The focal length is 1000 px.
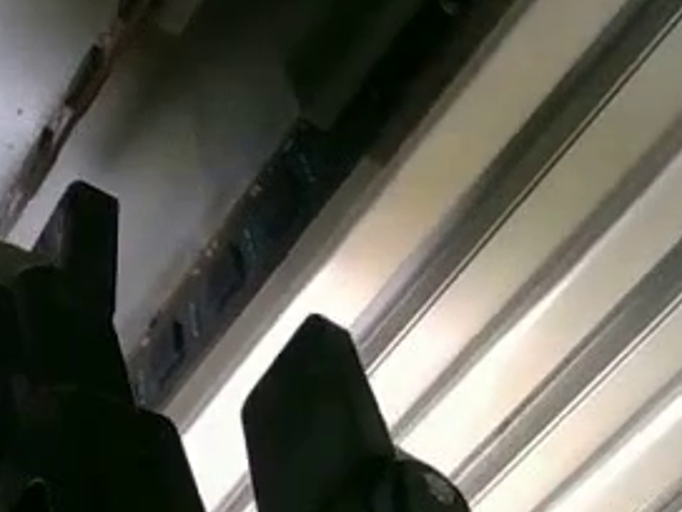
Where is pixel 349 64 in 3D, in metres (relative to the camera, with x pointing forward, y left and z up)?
(0.143, -0.001, 0.026)

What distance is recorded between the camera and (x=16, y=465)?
0.089m

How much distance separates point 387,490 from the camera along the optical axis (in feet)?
0.392

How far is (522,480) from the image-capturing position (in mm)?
217

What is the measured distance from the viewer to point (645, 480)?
0.727 feet

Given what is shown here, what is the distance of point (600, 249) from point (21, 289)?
4.70 inches

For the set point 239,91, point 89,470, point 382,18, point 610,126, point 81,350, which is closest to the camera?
point 89,470

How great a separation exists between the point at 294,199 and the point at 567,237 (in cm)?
6.2

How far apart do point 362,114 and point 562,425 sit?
9.5 cm

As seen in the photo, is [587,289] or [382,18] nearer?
[382,18]

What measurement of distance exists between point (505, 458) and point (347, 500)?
9.7 centimetres

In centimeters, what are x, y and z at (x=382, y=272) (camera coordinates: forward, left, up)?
(19.0, -0.7, -0.3)

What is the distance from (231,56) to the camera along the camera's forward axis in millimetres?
160

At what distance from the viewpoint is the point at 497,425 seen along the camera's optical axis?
210 millimetres

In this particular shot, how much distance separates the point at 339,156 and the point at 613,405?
0.310ft

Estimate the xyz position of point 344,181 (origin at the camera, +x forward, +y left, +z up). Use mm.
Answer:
(148, 0, 11)

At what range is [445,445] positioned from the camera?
0.210 metres

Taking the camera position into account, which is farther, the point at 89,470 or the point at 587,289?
the point at 587,289

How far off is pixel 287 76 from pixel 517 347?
7.5 centimetres

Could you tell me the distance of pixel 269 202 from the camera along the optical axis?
16.2cm

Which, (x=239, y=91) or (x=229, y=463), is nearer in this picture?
(x=239, y=91)

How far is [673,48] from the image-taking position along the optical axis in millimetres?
181

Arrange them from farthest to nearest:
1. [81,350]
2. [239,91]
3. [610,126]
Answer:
[610,126], [239,91], [81,350]
